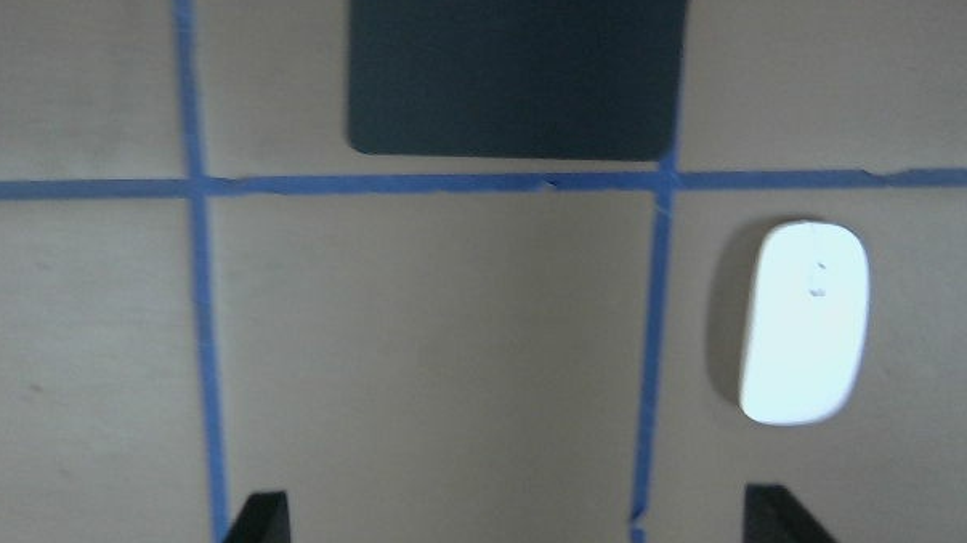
Query: Does reaching the mouse @ (812, 276) mean moving the hand left or right?
Result: Right
Query: How far ahead of the fingertips, in the direction they point, is the mouse @ (812, 276)?
Result: Around 216 mm
Query: For the hand to aim right at the mouse @ (812, 276), up or down according to its camera?
Result: Up
